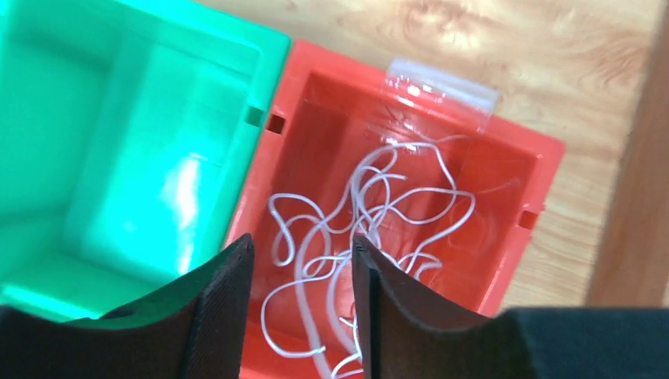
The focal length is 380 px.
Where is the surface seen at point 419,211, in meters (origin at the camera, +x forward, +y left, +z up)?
(0.230, -0.052, -0.014)

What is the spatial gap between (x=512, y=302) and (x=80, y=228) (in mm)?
278

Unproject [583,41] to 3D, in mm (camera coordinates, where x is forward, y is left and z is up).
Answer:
(230, -148, 88)

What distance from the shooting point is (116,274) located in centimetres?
22.8

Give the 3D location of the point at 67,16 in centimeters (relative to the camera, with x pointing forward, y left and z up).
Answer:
(16.7, 12.3, 8.0)

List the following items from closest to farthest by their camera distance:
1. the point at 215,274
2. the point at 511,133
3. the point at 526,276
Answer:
the point at 215,274
the point at 511,133
the point at 526,276

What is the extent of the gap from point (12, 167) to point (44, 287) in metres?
0.067

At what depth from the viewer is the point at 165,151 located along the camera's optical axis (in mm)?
226

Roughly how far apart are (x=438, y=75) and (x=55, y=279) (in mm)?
226

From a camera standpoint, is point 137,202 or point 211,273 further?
point 137,202

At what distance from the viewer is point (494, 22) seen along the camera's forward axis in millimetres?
227

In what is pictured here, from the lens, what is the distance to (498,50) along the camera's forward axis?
229 millimetres

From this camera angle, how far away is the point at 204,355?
8.0 centimetres

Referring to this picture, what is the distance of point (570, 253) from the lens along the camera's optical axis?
24.0 cm

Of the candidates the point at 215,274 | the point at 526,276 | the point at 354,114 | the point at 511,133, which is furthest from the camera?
the point at 526,276

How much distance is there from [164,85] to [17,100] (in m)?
0.077

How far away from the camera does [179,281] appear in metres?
0.095

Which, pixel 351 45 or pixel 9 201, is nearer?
pixel 9 201

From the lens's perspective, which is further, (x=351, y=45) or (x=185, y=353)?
(x=351, y=45)

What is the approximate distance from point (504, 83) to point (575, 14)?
5.7 centimetres

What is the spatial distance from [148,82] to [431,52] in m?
0.171

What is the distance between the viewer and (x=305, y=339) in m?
0.233

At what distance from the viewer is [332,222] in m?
0.231
